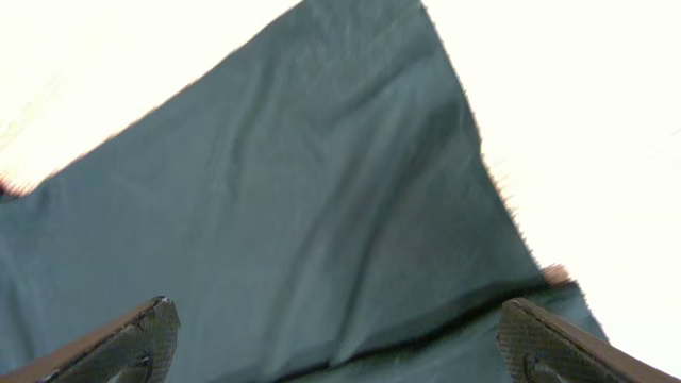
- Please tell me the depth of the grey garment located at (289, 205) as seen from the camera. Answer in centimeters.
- 25.4 centimeters
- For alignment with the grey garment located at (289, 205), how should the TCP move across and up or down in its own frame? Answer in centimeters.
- 3.6 centimeters to the left, 4.5 centimeters down
